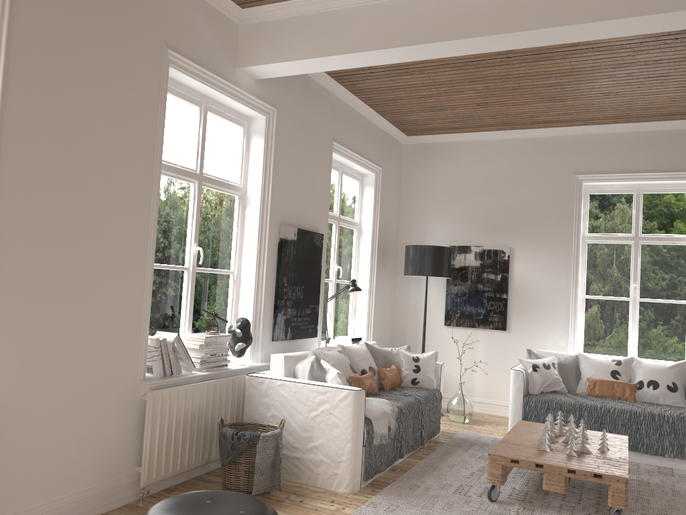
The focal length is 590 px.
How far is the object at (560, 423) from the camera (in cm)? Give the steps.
Edge pixels: (558, 411), (561, 435)
Physical span: about 17.8 cm
Apparent span = sqrt((561 - 558)^2 + (435 - 411)^2) = 24 px
Depth = focal length * physical span / apparent span = 590 * 17.8 / 24 = 437.6 cm
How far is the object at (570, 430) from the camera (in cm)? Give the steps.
Edge pixels: (572, 413), (563, 443)
Physical span: about 20.9 cm
Apparent span = sqrt((572 - 563)^2 + (443 - 413)^2) = 31 px
Depth = focal length * physical span / apparent span = 590 * 20.9 / 31 = 397.8 cm
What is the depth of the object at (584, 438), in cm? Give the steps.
Edge pixels: (582, 423), (588, 454)
Physical span: about 20.5 cm
Apparent span = sqrt((588 - 582)^2 + (454 - 423)^2) = 32 px
Depth = focal length * physical span / apparent span = 590 * 20.5 / 32 = 378.0 cm
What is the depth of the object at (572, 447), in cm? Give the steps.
Edge pixels: (574, 436), (568, 455)
Physical span: about 12.8 cm
Apparent span = sqrt((574 - 568)^2 + (455 - 436)^2) = 20 px
Depth = focal length * physical span / apparent span = 590 * 12.8 / 20 = 377.6 cm
